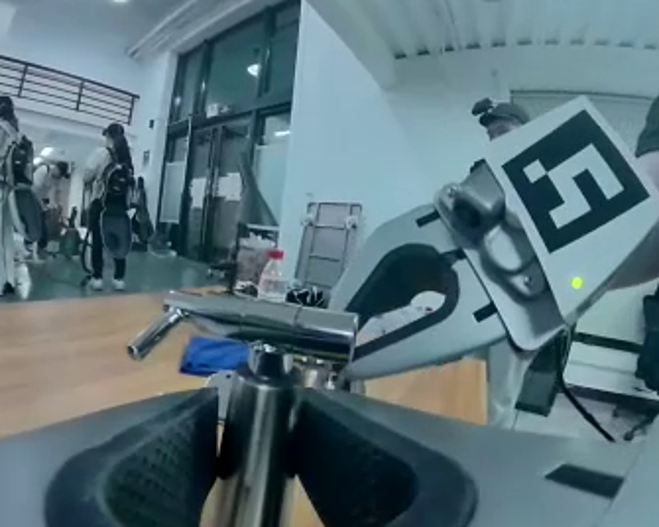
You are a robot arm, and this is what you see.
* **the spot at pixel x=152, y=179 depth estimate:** 492 cm
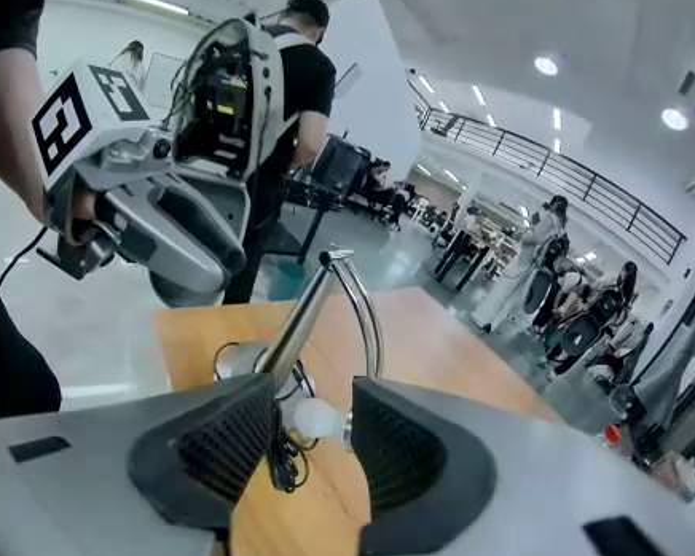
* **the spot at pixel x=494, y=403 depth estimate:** 60 cm
